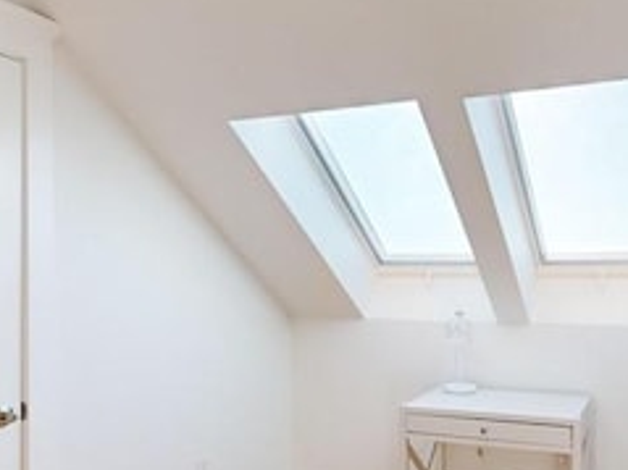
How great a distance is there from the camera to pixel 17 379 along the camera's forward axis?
2.12m

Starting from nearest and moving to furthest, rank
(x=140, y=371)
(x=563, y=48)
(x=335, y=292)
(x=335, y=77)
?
(x=563, y=48) → (x=335, y=77) → (x=140, y=371) → (x=335, y=292)

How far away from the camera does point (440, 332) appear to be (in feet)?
9.82

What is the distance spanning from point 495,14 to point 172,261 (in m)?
1.64

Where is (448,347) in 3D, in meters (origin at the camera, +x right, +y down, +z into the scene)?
(0.69, 0.57, 2.97)

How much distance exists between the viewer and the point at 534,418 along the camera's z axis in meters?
2.28

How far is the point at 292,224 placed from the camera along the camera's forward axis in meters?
2.75

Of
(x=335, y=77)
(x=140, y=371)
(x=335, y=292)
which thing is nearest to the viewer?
(x=335, y=77)

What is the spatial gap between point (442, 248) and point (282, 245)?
78 centimetres

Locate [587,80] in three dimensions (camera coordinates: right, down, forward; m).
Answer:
(0.84, -0.47, 1.78)

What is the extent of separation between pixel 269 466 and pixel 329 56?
7.06 ft

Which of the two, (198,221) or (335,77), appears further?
(198,221)

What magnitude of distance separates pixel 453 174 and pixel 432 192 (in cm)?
56

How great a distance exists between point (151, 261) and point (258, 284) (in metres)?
0.71

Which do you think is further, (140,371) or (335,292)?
(335,292)

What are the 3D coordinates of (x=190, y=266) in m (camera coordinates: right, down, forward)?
(-0.49, 0.15, 2.80)

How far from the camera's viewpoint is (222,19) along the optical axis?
204 centimetres

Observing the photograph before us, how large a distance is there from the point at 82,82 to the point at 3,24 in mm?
307

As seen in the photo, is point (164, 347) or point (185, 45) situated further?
point (164, 347)

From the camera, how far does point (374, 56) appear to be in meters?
1.95

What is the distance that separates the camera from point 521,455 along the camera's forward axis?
8.98 feet

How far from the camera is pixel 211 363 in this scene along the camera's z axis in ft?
9.45

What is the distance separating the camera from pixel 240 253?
10.0 ft
